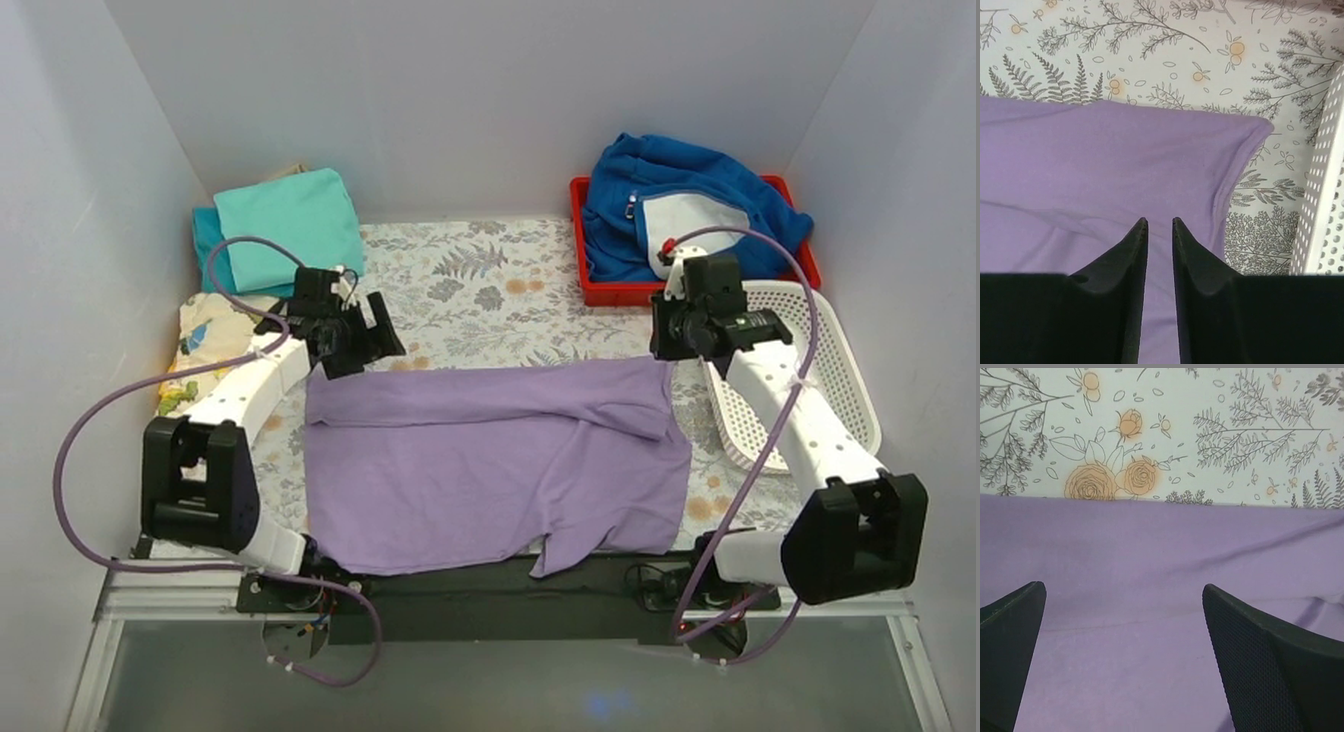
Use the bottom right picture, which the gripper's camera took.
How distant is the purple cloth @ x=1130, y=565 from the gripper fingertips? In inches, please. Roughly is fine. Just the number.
4

